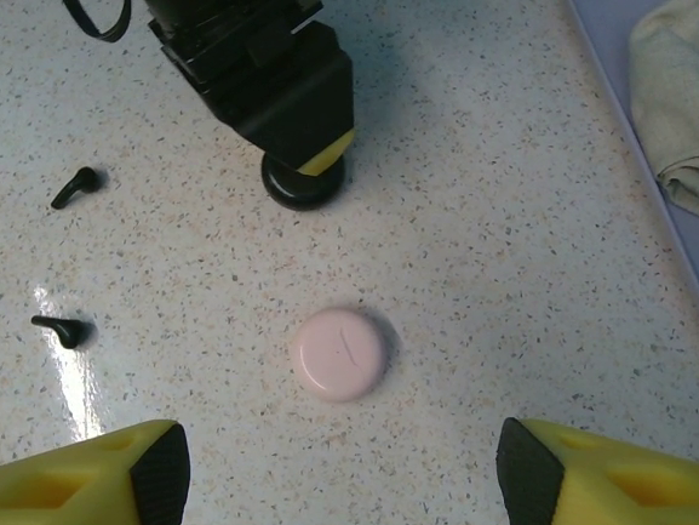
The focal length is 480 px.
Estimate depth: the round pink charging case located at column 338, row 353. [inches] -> 9.5 inches.
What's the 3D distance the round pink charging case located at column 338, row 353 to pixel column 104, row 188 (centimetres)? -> Just about 17.7 centimetres.
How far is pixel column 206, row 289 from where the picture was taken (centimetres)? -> 26.9 centimetres or so.
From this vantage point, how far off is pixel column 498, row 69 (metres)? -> 0.312 metres from the camera.
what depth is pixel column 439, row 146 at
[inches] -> Its depth is about 11.7 inches.
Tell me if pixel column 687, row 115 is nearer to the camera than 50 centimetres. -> yep
